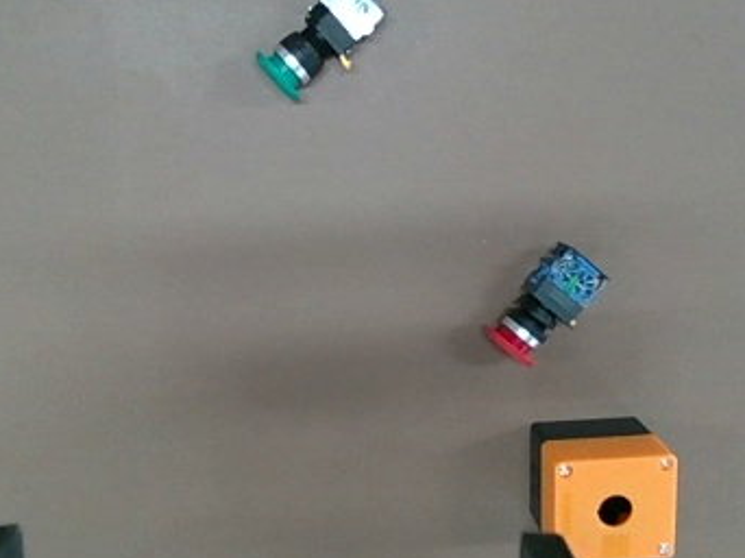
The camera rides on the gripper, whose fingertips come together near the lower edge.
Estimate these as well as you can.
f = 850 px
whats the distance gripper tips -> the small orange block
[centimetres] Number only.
41

